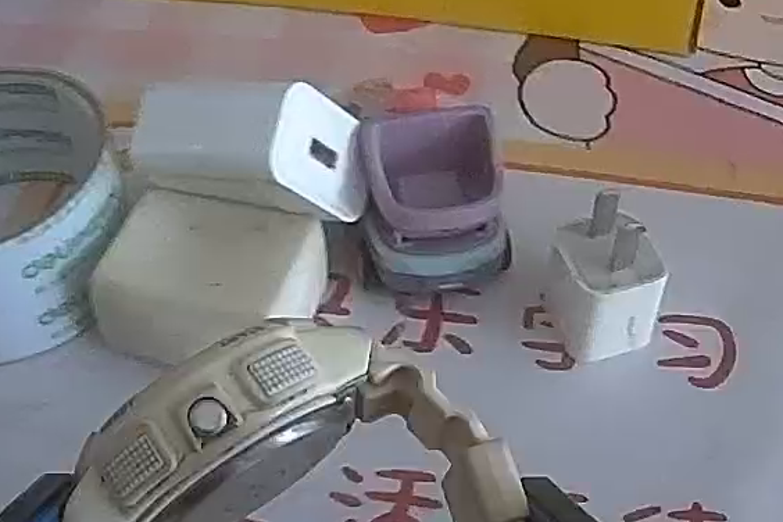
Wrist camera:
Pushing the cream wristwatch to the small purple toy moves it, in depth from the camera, farther
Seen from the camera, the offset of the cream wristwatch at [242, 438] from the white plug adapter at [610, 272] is 8.8 cm to the left, 1.7 cm down and 13.1 cm back.
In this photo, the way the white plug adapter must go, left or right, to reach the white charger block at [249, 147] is left.
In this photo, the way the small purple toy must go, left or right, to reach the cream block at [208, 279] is left.
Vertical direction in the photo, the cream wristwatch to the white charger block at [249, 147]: up.
